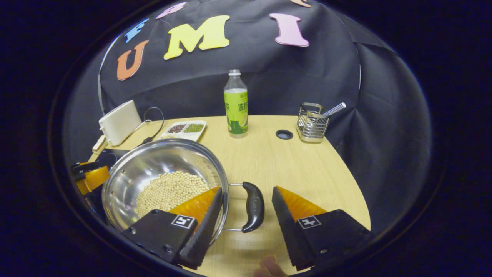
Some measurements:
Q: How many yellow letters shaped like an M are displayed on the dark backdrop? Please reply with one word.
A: One
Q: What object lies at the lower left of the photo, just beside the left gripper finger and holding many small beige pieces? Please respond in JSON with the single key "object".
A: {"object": "metal pan"}
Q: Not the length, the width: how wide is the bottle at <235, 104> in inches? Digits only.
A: 2.4
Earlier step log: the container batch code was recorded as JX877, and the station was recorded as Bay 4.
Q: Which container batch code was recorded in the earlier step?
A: The recorded container batch code was JX877.
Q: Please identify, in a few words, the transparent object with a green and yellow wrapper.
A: A plastic bottle
